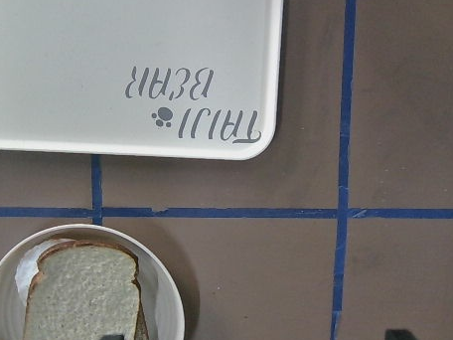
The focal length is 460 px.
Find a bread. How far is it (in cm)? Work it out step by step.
Position in the image: (84, 293)
Opposite edges: (25, 312), (141, 307)
Apparent size = √((141 - 25)² + (312 - 307)²) = 116 px
Physical size ≈ 10.4 cm
Depth = focal length × physical size / apparent size = 460 × 10.4 / 116 = 41.2 cm
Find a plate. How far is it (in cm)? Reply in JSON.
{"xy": [3, 308], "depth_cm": 46.0}
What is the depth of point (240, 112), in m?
0.447
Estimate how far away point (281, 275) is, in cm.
46.8
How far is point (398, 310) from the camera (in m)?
0.471
